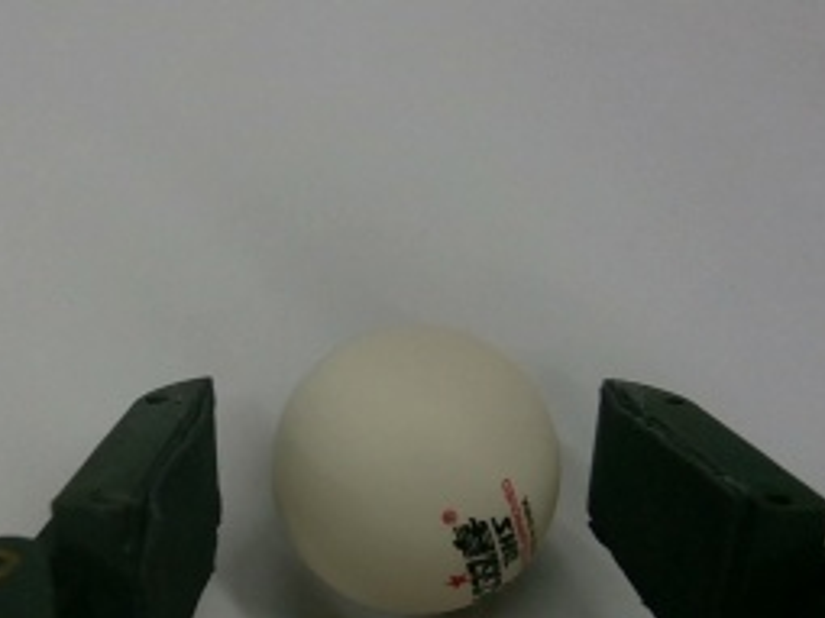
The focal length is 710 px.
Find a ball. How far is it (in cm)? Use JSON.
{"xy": [415, 470], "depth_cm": 8.1}
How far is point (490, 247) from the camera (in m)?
0.137
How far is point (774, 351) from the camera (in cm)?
13.1
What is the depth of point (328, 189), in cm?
14.1
